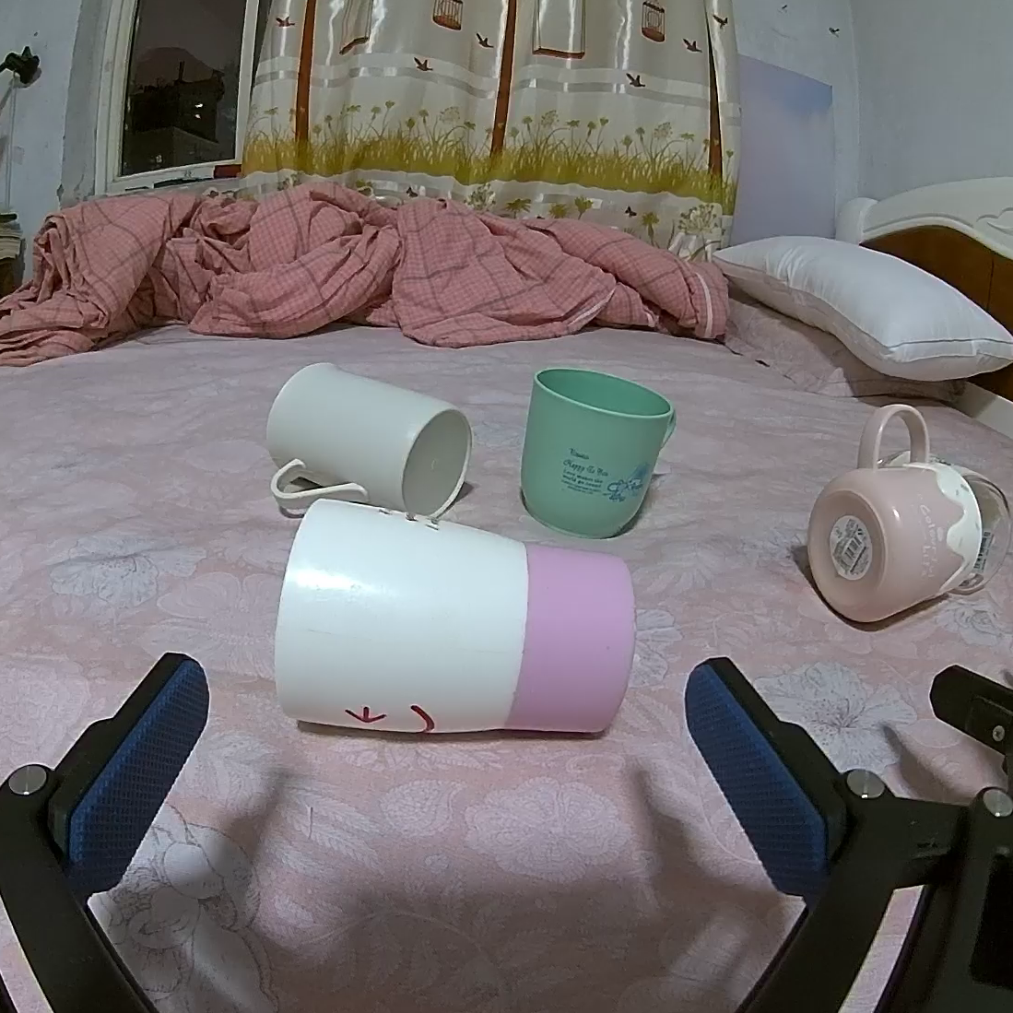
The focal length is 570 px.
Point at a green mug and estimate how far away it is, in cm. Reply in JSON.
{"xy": [595, 430], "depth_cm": 30.8}
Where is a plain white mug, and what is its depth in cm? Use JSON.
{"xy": [365, 439], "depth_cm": 31.7}
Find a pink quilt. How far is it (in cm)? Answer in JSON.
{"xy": [304, 260], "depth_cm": 90.3}
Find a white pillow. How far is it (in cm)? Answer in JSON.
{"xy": [893, 313], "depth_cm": 63.0}
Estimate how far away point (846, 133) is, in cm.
102.1
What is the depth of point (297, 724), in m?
0.178
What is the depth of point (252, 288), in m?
0.894
